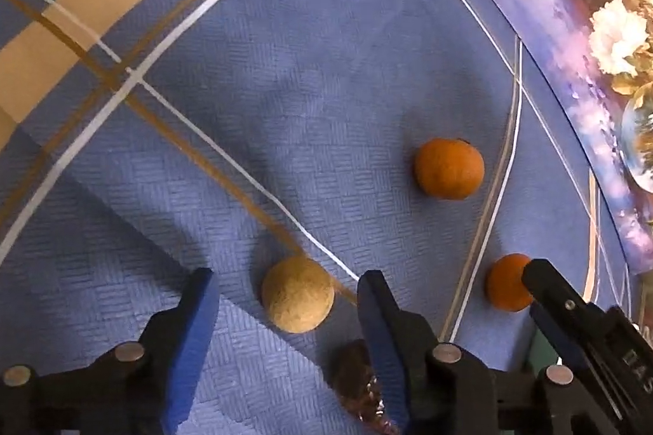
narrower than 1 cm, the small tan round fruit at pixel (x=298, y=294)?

No

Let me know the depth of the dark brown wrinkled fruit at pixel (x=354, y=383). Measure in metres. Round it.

0.13 m

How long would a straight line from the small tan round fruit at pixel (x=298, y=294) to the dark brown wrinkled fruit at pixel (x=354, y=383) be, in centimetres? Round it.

4 cm

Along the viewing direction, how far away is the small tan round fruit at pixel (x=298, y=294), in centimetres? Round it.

12 cm

